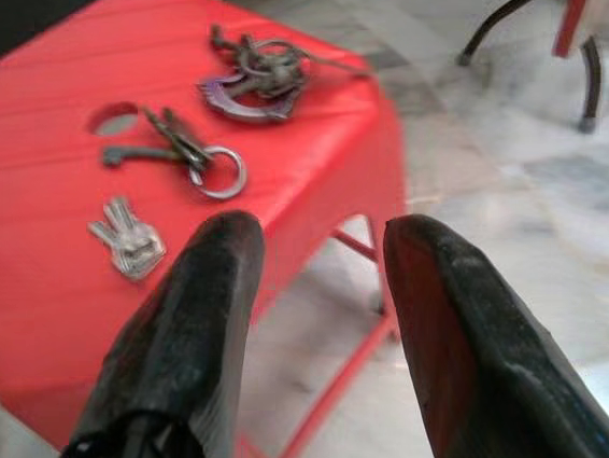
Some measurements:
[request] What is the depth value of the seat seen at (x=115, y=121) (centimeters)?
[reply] 26.7
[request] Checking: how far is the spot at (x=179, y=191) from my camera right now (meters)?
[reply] 0.221
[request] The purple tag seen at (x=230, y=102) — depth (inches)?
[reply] 9.5
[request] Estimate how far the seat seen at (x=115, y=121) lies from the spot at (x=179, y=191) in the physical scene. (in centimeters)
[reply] 8.5
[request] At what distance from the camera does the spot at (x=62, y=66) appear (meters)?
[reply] 0.294
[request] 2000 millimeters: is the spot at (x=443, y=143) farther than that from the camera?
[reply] nope
